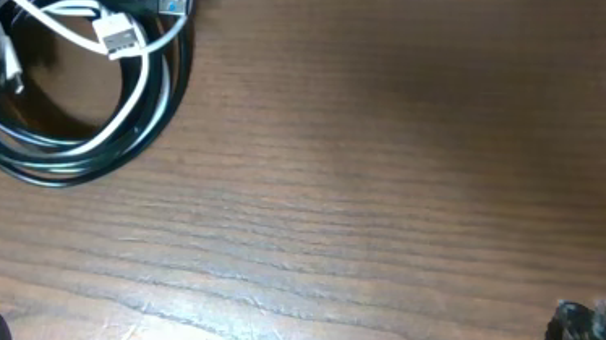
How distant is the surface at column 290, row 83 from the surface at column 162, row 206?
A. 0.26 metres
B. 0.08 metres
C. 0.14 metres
B

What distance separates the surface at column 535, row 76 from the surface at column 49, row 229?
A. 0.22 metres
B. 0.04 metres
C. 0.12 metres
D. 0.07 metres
A

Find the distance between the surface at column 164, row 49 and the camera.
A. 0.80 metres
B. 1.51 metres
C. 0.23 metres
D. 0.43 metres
C

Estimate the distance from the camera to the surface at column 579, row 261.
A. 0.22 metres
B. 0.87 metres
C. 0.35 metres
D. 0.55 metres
A

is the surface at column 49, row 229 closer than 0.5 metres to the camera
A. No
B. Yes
B

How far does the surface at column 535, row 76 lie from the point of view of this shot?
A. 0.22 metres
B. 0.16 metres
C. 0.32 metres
A

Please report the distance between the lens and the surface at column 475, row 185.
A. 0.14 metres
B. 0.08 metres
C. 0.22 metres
C

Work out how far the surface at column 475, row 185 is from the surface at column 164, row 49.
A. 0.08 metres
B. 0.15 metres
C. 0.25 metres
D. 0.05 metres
B

